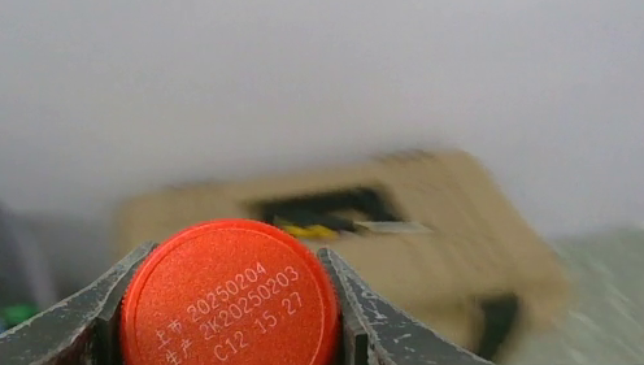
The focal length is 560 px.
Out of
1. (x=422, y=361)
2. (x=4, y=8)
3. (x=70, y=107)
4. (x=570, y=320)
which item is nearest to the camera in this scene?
(x=422, y=361)

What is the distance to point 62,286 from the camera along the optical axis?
677mm

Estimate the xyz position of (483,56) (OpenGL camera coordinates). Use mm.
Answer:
(179, 140, -647)

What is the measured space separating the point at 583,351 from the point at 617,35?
39.5cm

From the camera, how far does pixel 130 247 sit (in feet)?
1.77

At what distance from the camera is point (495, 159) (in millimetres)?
759

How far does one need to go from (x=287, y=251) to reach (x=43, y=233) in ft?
1.96

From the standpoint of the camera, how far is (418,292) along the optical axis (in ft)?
1.74

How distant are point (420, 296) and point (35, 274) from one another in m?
0.34

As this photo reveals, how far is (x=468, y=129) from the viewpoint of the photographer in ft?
2.33

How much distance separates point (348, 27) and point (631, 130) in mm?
460

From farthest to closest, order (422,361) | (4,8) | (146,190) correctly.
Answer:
(146,190)
(4,8)
(422,361)

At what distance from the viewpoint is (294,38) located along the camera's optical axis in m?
0.56

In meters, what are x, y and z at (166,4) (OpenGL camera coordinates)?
(-0.142, 0.162, -0.501)

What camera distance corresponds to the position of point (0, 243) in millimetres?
465

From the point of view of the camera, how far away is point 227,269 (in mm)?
109

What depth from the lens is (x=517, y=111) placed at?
28.11 inches

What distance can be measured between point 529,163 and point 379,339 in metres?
0.74

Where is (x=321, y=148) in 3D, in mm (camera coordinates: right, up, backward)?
(-2, 39, -660)

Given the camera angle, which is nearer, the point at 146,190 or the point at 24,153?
the point at 24,153

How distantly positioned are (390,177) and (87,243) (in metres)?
0.36

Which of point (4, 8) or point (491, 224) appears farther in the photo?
point (491, 224)

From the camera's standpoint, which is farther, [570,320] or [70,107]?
[570,320]
